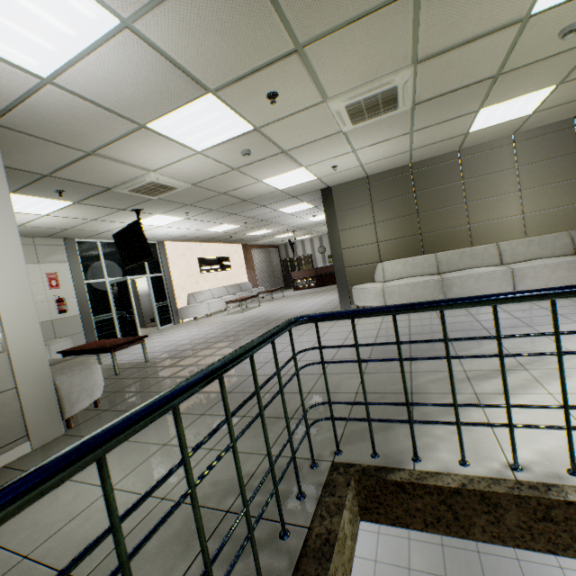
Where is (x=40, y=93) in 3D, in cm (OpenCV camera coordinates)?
(-227, -178, 263)

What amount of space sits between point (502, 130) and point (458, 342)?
15.5 feet

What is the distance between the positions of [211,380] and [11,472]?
2.83 meters

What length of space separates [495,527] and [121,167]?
5.57m

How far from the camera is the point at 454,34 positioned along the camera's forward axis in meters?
2.83

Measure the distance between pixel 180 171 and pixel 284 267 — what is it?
1637 centimetres

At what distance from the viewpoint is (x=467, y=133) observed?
5574 millimetres

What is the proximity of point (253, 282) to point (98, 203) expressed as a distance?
1171 centimetres

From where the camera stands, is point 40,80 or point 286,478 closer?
point 286,478

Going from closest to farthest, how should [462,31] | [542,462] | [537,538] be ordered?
[537,538], [542,462], [462,31]

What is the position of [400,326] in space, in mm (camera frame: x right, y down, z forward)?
(1981, 671, 5051)

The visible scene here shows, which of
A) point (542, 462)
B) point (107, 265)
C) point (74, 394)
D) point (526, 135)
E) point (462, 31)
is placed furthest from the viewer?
point (107, 265)

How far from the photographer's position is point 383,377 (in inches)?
121

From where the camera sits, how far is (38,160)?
3.78 meters

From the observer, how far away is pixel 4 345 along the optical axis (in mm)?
2732

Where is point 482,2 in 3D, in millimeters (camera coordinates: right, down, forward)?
(1687, -2475, 2494)

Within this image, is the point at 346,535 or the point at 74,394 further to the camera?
the point at 74,394

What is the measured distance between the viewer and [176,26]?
221 cm

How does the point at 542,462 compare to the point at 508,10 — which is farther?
the point at 508,10

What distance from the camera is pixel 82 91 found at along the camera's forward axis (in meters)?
2.70

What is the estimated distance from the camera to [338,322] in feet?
20.6

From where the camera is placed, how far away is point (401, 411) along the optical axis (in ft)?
7.75

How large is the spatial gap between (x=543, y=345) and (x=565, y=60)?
359cm
